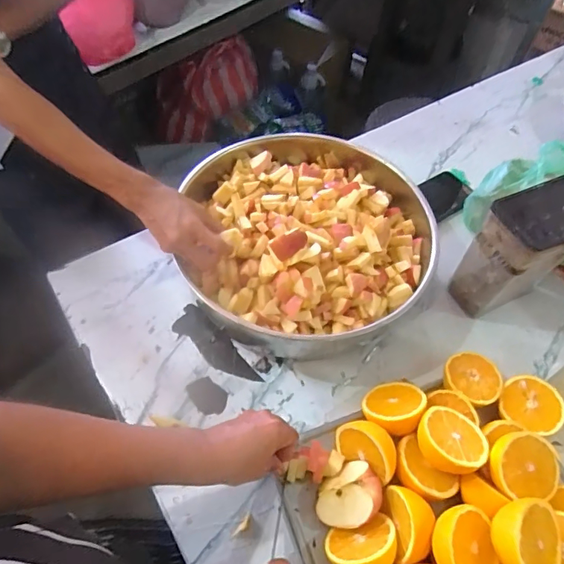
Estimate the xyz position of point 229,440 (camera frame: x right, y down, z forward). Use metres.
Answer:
(-0.051, 0.157, 0.448)

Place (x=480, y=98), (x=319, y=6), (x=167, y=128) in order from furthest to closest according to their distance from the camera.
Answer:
(x=319, y=6) → (x=167, y=128) → (x=480, y=98)

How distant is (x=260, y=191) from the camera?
654 mm

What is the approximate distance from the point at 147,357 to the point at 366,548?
14.19 inches

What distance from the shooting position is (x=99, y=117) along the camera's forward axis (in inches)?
63.70

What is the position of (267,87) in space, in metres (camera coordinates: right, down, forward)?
(-0.053, -0.726, 1.697)

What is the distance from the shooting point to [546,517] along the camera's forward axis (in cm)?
43.8

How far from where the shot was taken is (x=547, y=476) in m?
0.487

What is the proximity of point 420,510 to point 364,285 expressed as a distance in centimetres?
25.8

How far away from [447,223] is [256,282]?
0.383 metres

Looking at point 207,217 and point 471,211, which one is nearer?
point 207,217

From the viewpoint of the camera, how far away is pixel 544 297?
27.63 inches

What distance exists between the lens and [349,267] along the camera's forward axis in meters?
0.586

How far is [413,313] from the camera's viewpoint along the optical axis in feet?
2.232

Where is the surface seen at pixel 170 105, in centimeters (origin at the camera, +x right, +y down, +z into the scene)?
(-40.2, -63.4, 163.3)

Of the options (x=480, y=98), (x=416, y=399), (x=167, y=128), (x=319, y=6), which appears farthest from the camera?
(x=319, y=6)

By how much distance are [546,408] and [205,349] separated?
1.449 feet

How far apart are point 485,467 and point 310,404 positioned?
0.213m

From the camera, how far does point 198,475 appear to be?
16.80 inches

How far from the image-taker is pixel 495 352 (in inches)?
25.62

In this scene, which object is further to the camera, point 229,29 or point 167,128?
point 167,128

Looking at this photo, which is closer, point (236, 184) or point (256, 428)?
point (256, 428)

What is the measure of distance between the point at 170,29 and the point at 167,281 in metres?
0.817
